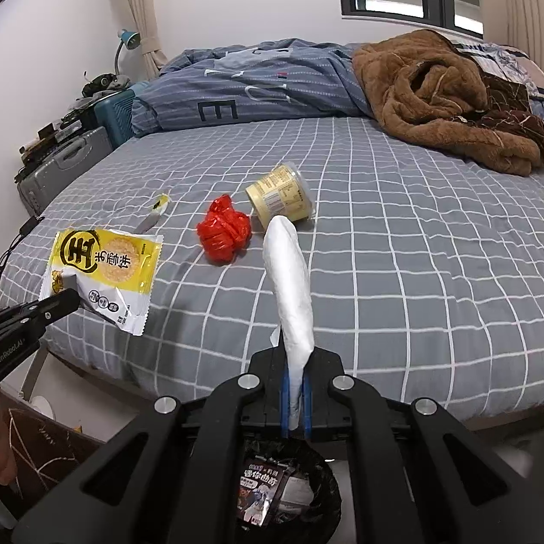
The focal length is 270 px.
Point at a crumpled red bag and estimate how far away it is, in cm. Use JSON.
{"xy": [224, 232], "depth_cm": 30.3}
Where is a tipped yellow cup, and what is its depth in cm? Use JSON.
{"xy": [280, 194], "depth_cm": 31.8}
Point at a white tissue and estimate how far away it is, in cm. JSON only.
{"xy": [291, 278], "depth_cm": 11.1}
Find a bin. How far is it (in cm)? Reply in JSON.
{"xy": [291, 492], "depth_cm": 42.9}
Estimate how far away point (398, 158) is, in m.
0.540
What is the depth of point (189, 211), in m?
0.413
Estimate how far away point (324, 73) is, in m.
0.727
